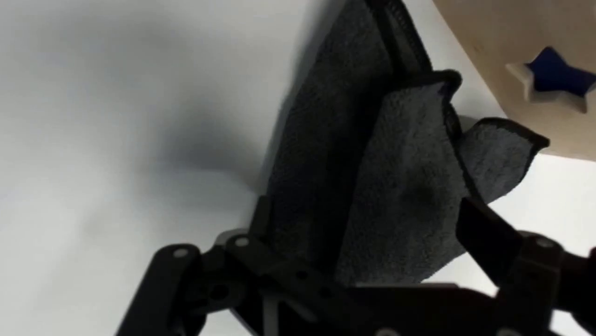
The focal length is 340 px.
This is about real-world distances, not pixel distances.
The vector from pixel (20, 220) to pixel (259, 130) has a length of 11.2 cm.
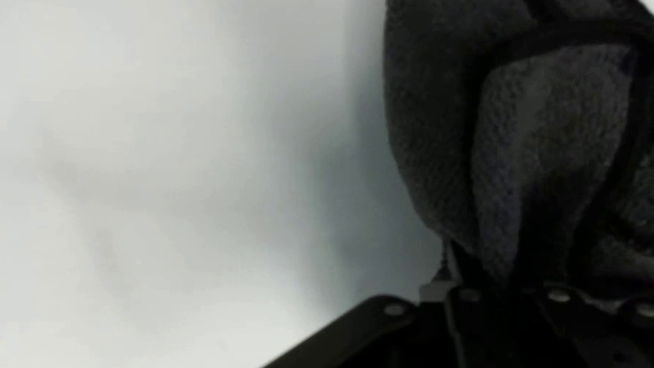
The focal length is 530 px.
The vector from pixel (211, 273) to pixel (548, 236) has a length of 13.8 cm.
